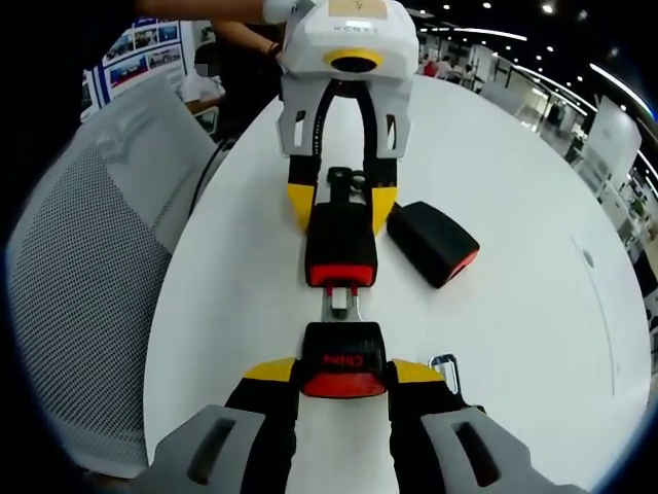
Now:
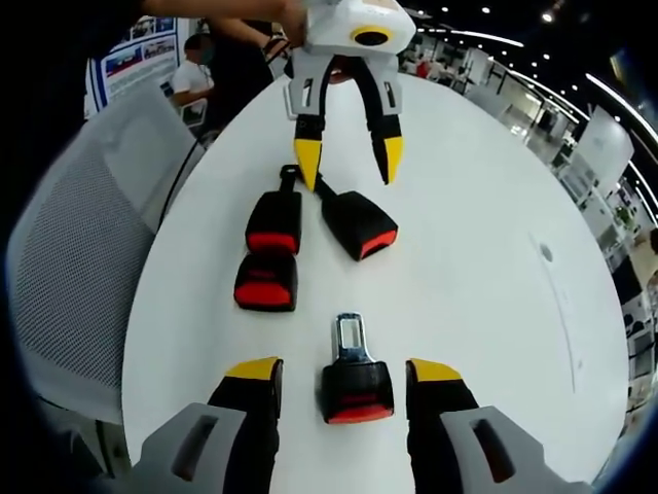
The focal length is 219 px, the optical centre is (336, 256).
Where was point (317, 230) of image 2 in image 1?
[382, 252]
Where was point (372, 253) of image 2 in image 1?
[449, 279]
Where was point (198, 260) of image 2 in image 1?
[233, 296]
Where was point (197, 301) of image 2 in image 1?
[238, 351]
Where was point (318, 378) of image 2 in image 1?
hidden
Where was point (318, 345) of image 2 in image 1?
hidden
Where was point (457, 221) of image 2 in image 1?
[515, 234]
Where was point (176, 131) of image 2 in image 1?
[190, 135]
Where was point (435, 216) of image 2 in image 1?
[496, 230]
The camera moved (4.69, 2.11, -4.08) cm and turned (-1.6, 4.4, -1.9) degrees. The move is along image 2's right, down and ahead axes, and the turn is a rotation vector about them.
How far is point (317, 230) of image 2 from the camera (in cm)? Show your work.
In image 1: (382, 252)
Lens distortion: small
With the camera's turn undone = (382, 252) rotated by (1.6, -4.4, 1.9) degrees = (365, 247)
Parallax in x = 365 - 317 = 48 px
Pixels from centre = 365 - 336 = 29 px
Depth = (focal length · move right - pixels from centre · move ahead) / parallax = (219 · 4.69 - 29 · (-4.08)) / 48 = (1027.11 - (-118.32)) / 48 = 1145.43 / 48 = 23.9 cm
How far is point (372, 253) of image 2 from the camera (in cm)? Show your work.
In image 1: (449, 279)
Lens distortion: too large to triangulate
Depth ≈ 21.9 cm
